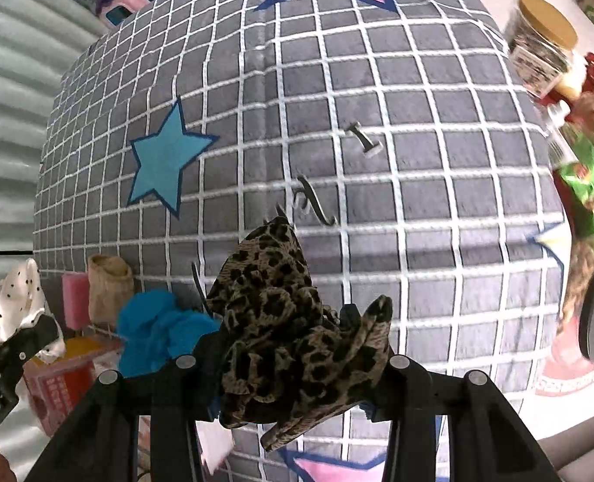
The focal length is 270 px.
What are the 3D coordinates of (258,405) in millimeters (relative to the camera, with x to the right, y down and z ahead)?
(-12, 51, 72)

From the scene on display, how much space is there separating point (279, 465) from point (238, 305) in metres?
0.226

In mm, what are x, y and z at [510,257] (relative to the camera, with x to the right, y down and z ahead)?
(162, 12, 156)

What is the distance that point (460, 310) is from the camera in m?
0.168

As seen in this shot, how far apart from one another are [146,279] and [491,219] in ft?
1.041

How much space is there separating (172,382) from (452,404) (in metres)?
0.085

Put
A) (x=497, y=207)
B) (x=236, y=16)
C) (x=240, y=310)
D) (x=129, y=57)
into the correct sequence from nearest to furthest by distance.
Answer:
(x=240, y=310) → (x=497, y=207) → (x=236, y=16) → (x=129, y=57)

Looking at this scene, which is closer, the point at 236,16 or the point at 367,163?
the point at 367,163

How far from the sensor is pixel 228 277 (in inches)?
4.87

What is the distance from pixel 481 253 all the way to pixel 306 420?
16.9cm

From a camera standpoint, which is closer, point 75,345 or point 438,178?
point 438,178

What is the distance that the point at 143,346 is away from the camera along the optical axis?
0.576 feet

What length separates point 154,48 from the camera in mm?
261

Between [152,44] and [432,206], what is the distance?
40.8 cm

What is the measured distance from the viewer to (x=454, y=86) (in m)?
0.168

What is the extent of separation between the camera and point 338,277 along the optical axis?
7.61 inches

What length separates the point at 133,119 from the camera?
0.261m

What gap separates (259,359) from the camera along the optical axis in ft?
0.245

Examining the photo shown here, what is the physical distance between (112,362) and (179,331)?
4.86 inches

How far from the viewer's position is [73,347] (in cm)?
21.4

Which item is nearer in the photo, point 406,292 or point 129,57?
point 406,292

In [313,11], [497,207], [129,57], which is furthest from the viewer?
[129,57]

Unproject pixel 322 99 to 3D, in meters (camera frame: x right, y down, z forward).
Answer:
(0.021, -0.118, 0.200)
